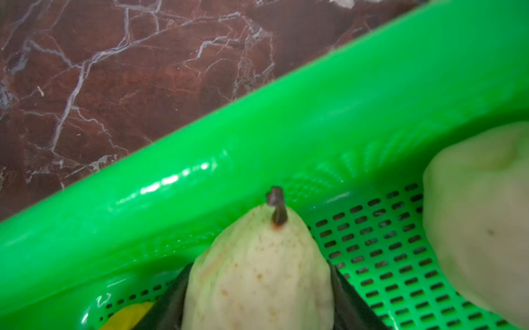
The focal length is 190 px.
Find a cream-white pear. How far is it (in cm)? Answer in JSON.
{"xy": [257, 272], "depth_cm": 6.3}
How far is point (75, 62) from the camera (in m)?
0.174
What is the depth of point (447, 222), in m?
0.074
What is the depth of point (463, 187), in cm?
7.0
